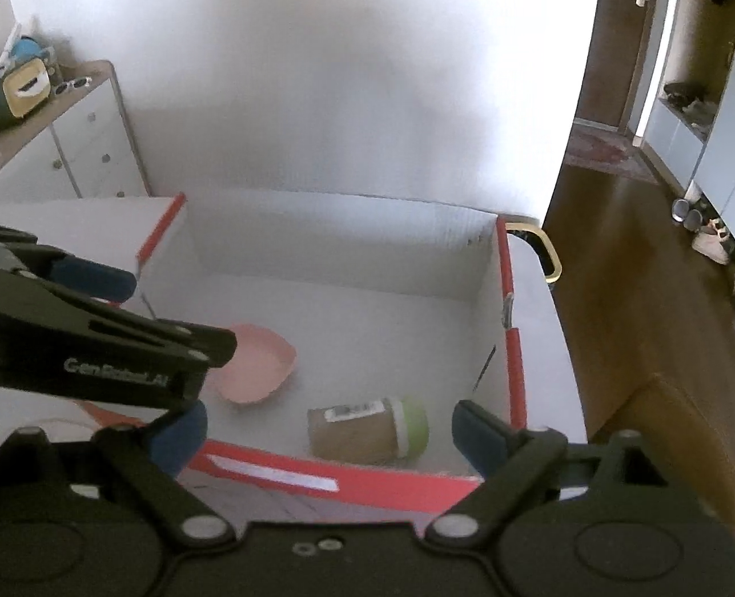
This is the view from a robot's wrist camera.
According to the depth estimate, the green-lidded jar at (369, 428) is twenty-seven centimetres from the camera.
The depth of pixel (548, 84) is ninety-three centimetres.
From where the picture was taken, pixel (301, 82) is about ninety-nine centimetres away.
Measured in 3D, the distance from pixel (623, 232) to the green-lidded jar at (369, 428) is one hundred ninety-six centimetres.
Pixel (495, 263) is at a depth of thirty-two centimetres.
